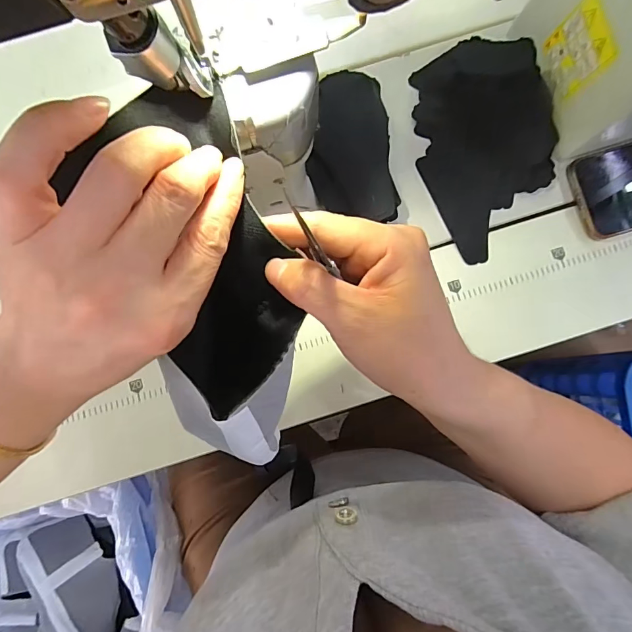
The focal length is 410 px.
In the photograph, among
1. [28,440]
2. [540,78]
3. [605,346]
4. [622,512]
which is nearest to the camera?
[28,440]

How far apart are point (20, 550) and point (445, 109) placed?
81.5 centimetres

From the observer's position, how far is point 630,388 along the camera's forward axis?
521 mm

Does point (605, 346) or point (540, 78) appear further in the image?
point (605, 346)

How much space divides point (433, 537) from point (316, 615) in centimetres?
7.0

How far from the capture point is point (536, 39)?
339 millimetres

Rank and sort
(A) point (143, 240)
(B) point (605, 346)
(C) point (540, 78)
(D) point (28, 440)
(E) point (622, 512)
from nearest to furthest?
(A) point (143, 240)
(D) point (28, 440)
(E) point (622, 512)
(C) point (540, 78)
(B) point (605, 346)

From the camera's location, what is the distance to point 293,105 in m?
0.199

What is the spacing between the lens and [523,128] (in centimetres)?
35.4

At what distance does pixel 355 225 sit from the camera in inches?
7.49

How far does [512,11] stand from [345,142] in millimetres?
216

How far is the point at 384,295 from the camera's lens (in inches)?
7.26

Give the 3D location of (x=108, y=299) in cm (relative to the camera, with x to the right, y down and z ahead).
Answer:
(-7.3, -0.6, 14.4)

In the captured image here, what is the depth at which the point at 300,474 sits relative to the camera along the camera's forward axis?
41.2cm

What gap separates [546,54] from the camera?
332 millimetres

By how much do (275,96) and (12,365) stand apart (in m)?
0.171

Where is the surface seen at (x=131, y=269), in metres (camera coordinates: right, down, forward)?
(-0.066, -0.017, 0.146)

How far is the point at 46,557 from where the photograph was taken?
0.615m

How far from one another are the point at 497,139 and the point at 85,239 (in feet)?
1.154

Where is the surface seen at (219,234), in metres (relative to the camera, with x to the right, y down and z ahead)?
(-0.041, -0.035, 0.174)

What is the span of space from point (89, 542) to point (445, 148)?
2.402 ft

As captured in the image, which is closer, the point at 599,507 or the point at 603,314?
the point at 599,507
